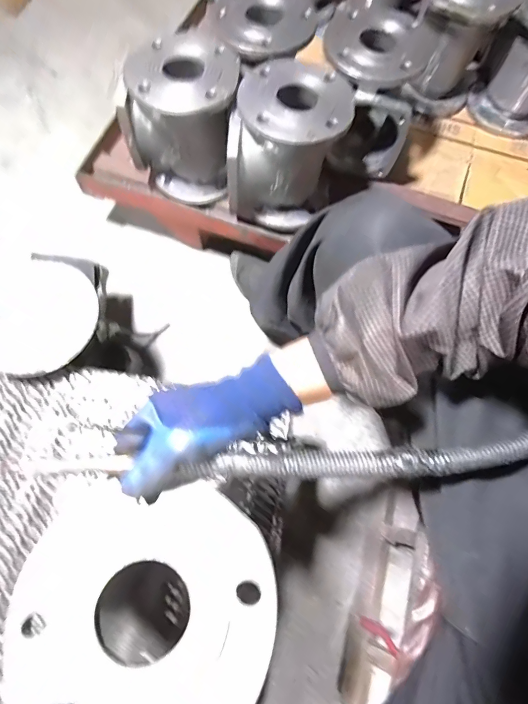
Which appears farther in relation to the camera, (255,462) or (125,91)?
(125,91)

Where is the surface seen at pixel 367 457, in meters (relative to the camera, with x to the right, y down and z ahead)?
(0.081, 0.083, 0.302)

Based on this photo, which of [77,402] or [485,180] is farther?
[485,180]

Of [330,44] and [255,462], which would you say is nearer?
[255,462]

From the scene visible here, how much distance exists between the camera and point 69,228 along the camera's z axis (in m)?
0.867

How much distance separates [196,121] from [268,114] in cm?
13.1

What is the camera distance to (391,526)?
0.624 m

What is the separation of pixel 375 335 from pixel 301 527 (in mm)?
480

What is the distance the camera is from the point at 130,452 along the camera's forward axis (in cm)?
30.3

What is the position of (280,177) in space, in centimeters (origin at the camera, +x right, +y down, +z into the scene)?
(2.7, -29.5, 65.1)

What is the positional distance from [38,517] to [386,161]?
0.816 metres

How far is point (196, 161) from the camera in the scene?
2.285 feet

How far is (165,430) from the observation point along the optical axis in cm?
28.1

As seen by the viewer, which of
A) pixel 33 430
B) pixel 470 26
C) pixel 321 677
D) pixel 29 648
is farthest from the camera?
pixel 470 26

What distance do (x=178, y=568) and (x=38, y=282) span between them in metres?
0.445

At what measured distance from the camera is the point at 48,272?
1.791 feet

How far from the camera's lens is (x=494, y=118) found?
86.0 cm

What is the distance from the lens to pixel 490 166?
2.737 feet

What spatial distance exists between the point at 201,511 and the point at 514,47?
104.5cm

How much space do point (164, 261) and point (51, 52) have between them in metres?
0.737

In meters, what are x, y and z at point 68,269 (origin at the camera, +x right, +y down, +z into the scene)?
(-0.281, -0.119, 0.553)

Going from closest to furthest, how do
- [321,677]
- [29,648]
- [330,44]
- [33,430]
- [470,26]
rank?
1. [29,648]
2. [33,430]
3. [321,677]
4. [330,44]
5. [470,26]

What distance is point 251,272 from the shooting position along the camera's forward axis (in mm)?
789
